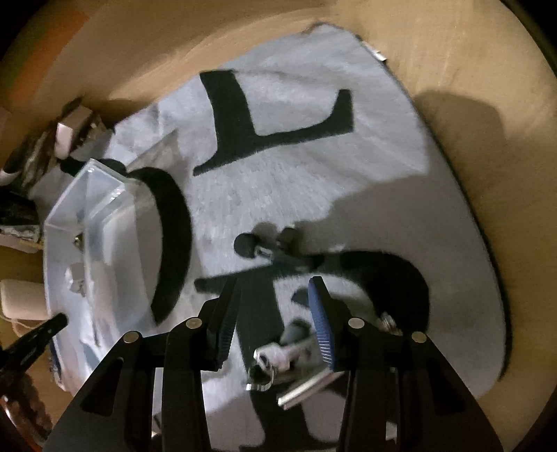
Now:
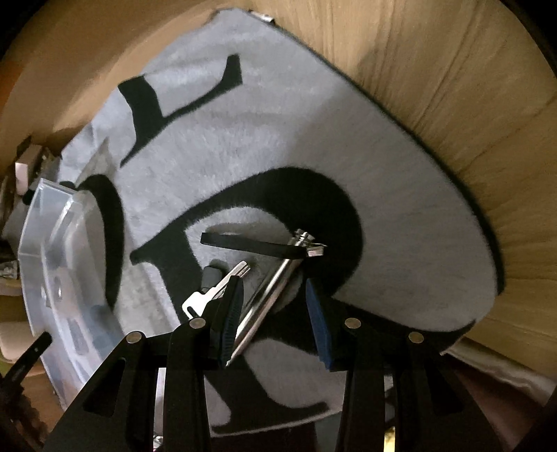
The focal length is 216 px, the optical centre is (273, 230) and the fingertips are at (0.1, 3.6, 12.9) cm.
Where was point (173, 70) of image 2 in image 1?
[271, 79]
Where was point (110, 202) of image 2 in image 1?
[174, 209]
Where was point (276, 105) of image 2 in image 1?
[385, 173]
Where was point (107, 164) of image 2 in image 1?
[174, 161]
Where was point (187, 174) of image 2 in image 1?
[284, 220]
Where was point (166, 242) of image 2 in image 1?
[247, 285]
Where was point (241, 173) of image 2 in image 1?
[344, 243]
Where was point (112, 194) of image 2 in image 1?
[178, 201]
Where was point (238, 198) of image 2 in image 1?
[338, 269]
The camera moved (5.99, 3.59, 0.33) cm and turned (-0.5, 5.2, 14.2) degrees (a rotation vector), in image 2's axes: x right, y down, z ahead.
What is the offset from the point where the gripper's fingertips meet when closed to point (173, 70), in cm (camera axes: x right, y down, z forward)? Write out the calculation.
Match in image 1: (271, 79)
Lens distortion: too large to triangulate
Depth by eye ≈ 18.4 cm
Right of the camera ≈ -12.0 cm
Down from the camera ≈ -19.3 cm
Offset = (right, down, depth) - fingertips = (-12.0, -19.3, 18.4) - (0.1, 3.6, 12.9) = (-12.1, -22.9, 5.5) cm
Would the fingertips close on that exact spot? no
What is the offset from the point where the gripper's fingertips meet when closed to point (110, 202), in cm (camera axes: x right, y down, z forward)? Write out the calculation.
Match in image 1: (174, 209)
Lens distortion: too large to triangulate
Depth by eye ≈ 18.0 cm
Right of the camera ≈ -17.4 cm
Down from the camera ≈ -3.0 cm
Offset = (right, down, depth) - fingertips = (-17.4, -3.0, 18.0) - (0.1, 3.6, 12.9) = (-17.5, -6.6, 5.1) cm
Would the fingertips close on that exact spot? no
